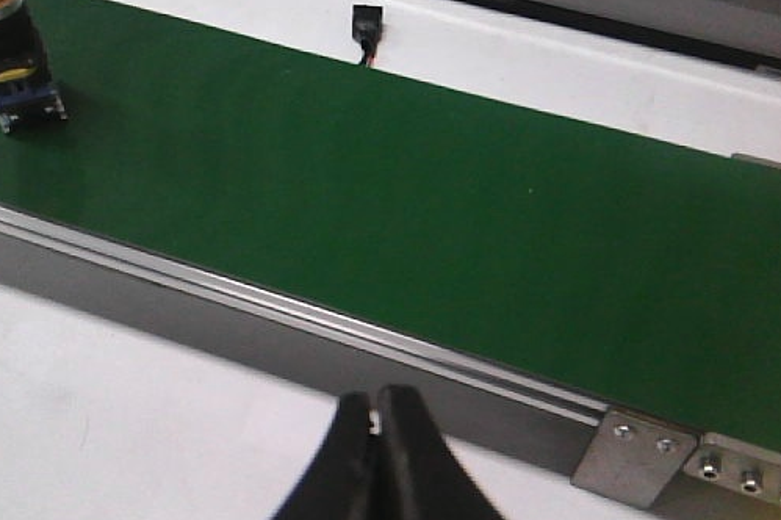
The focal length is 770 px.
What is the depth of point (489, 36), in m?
0.53
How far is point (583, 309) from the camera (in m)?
0.31
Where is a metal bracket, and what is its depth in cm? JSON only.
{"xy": [634, 455], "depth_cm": 29.8}
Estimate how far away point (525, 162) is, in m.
0.36
